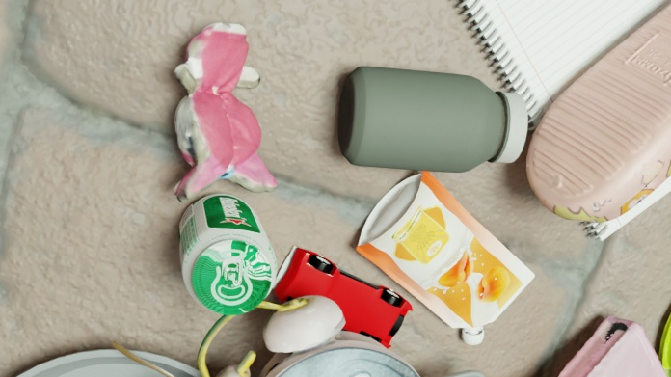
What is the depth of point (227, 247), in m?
0.496
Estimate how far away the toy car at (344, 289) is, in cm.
59.0
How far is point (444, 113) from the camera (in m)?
0.513
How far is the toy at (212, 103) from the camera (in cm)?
52.6
